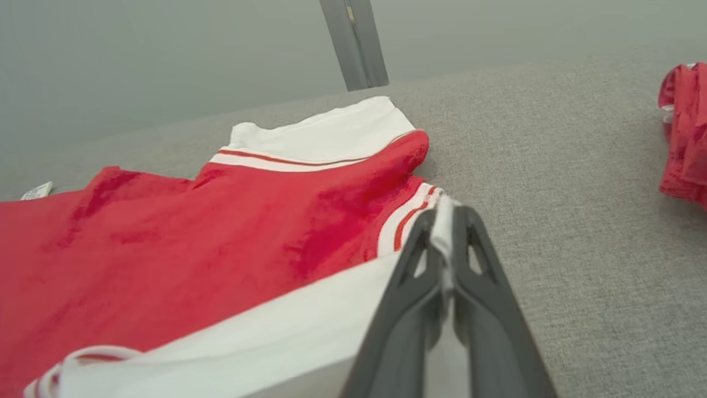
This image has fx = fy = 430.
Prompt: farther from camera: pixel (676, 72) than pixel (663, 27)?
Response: nope

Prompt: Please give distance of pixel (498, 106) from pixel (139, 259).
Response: 274 mm

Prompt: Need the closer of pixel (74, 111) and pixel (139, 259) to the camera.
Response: pixel (139, 259)

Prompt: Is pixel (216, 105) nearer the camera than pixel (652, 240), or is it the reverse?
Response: pixel (652, 240)

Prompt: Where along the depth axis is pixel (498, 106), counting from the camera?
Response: 339 mm

